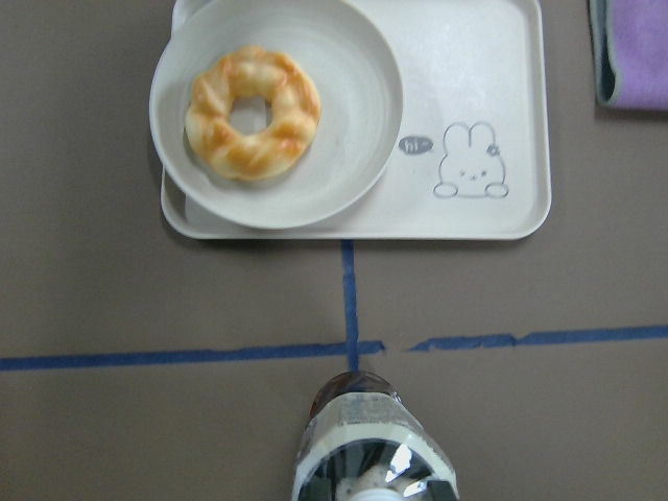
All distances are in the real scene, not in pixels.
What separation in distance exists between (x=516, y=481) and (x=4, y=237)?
17.64 inches

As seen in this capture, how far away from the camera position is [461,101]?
40.5 centimetres

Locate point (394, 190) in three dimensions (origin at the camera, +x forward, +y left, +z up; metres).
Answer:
(0.394, -0.048, 0.048)

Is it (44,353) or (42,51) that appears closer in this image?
(44,353)

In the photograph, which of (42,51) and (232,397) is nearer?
(232,397)

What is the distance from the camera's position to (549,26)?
0.416 m

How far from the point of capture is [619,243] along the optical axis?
0.389 metres

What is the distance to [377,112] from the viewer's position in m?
0.395

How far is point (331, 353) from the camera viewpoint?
0.378 m

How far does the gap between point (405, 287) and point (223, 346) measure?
0.494ft

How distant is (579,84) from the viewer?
1.339 ft

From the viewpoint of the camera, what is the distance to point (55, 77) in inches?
16.23

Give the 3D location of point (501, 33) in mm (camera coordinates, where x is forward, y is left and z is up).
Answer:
(413, -142, 184)

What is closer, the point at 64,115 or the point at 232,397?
the point at 232,397

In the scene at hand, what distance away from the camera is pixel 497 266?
0.387m

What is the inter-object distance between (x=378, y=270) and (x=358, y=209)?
0.052m

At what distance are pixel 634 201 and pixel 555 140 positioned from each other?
80 millimetres

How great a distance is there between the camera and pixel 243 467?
1.204ft

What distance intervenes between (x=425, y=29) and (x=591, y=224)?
214 mm

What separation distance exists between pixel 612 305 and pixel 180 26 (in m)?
0.421

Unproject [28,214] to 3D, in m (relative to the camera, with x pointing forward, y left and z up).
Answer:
(0.395, 0.252, 0.028)
